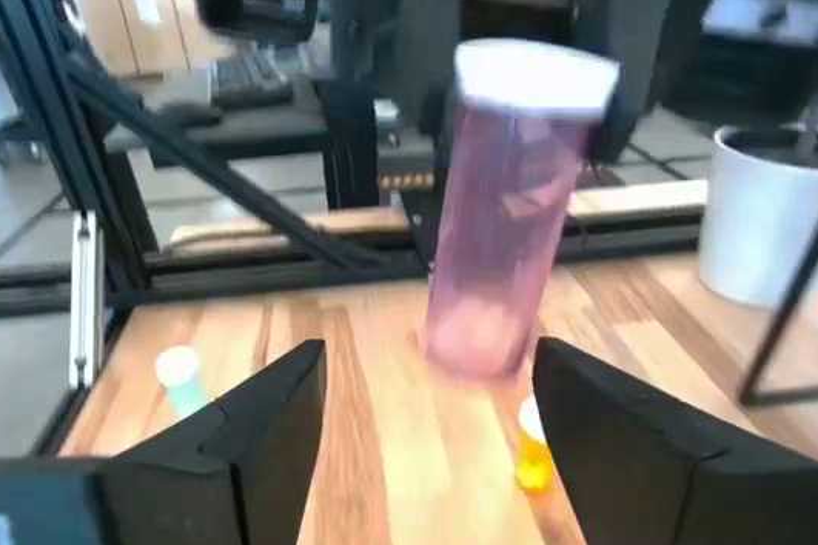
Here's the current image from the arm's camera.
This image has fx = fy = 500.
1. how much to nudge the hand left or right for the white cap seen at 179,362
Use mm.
153 to the left
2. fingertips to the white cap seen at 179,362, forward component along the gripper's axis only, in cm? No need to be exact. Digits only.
20
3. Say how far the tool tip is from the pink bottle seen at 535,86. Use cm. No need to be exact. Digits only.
6
